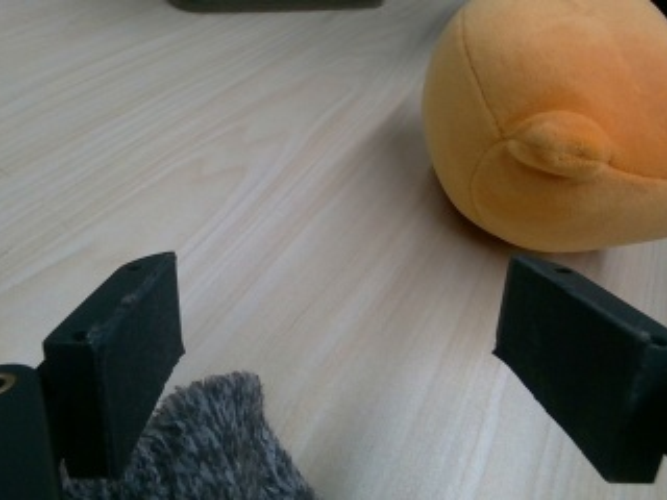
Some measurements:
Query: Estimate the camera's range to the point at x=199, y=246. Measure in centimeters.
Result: Approximately 20.0 cm
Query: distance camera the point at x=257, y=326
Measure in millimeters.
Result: Approximately 180 mm
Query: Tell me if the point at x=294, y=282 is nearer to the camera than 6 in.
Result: No
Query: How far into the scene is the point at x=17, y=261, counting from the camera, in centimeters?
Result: Approximately 17.7 cm
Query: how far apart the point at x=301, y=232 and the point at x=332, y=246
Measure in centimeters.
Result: Approximately 1.7 cm
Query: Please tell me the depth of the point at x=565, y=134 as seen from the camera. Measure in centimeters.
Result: Approximately 15.8 cm
